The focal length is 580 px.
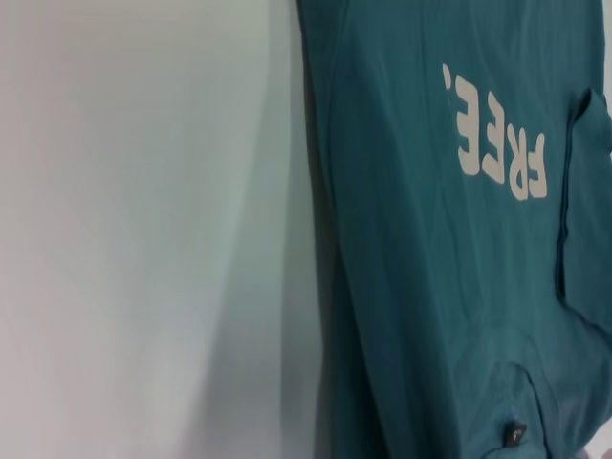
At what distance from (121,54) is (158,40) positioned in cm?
1.5

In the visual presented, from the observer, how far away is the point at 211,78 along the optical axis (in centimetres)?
20.5

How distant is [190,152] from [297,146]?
5.8cm

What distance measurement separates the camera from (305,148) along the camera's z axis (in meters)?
0.24

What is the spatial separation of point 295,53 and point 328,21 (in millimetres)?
18

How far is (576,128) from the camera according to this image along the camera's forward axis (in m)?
0.48

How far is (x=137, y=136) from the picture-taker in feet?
0.59

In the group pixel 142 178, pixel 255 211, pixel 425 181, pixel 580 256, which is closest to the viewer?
pixel 142 178

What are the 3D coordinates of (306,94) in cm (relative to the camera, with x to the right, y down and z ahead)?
(0.2, -5.9, 24.7)

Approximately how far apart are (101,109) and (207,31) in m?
0.05

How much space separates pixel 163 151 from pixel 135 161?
1.1cm

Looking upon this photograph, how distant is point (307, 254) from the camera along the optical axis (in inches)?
9.61

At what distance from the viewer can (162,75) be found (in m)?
0.19

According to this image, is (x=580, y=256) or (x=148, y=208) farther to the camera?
(x=580, y=256)

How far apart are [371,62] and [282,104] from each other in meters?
0.05

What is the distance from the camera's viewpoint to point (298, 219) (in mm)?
240

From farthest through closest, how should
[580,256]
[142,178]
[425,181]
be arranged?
[580,256], [425,181], [142,178]

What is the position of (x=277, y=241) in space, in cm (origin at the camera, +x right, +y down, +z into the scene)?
(-0.9, 0.3, 23.0)

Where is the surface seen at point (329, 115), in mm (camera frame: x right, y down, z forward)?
(12, -49, 241)

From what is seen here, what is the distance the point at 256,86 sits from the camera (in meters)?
0.22

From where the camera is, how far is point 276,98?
0.760 ft

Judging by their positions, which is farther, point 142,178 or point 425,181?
point 425,181

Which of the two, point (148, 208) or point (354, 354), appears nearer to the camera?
point (148, 208)
